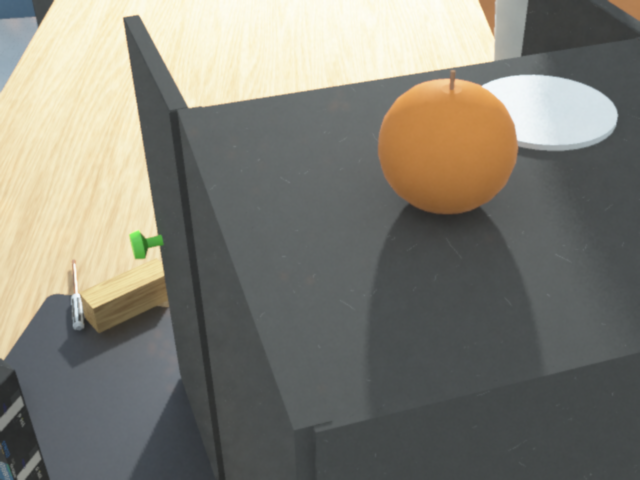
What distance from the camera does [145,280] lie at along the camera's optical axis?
103.8 centimetres

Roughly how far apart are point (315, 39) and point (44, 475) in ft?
3.56

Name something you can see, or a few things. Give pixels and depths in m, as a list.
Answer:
- screwdriver [76, 302]: 1.047 m
- block [124, 295]: 1.020 m

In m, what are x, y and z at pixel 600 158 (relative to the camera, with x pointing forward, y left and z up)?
(0.529, -0.169, 0.049)

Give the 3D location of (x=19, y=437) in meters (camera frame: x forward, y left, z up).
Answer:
(0.743, 0.254, -0.167)

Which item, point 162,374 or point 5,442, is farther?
point 162,374

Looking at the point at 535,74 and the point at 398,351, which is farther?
the point at 535,74

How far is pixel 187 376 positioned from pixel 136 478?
10.9cm

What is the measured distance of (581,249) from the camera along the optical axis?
0.46 m

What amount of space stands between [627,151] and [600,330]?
16.8 cm

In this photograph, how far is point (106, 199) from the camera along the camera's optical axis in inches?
49.12

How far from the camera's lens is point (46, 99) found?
149.4 cm

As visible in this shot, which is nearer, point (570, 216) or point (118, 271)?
point (570, 216)

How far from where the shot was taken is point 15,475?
0.75 metres

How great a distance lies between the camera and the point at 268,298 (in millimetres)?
430

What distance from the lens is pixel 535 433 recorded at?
0.41m

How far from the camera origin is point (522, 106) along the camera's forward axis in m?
0.57

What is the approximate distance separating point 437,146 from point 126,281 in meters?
0.67
